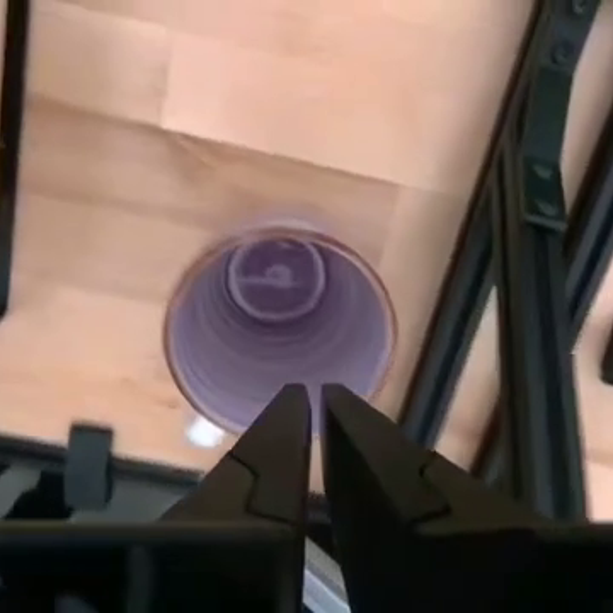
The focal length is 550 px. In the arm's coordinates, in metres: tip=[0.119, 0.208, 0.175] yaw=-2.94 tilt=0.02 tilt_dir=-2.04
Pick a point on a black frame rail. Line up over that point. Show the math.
Black frame rail: pixel (528, 341)
Spot straight below the gripper: (286, 222)
Gap right in the image ≈ 0.087 m
Gap up in the image ≈ -0.026 m
Image right, in the arm's axes = (cos(yaw), sin(yaw)) = (cos(-2.94), sin(-2.94)) = (-0.980, -0.200)
Image up, in the arm's axes = (-sin(yaw), cos(yaw)) = (0.200, -0.980)
Move = gap right × image right + gap up × image up = 0.087 × (-0.980, -0.200) + (-0.026) × (0.200, -0.980) = (-0.090, 0.008) m
Goal = tip + move = (0.119, 0.208) + (-0.090, 0.008) = (0.029, 0.216) m
Distance to move = √((-0.090)² + 0.008²) = 0.090 m
Lined up before moving (within 0.02 m)? 0.090 ≥ 0.02, so no
